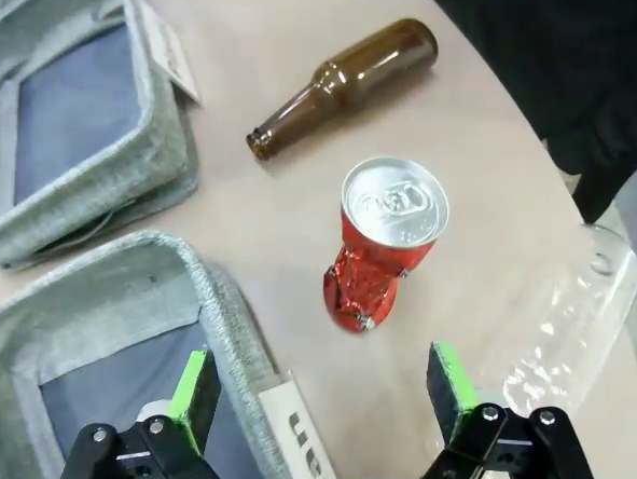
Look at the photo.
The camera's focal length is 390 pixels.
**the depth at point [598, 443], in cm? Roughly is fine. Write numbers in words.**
Twenty-four centimetres.

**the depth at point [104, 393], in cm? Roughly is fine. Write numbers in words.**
Twenty-five centimetres.

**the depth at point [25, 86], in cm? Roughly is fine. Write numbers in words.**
Thirty-five centimetres.

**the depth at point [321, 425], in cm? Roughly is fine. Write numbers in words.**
Twenty-five centimetres.

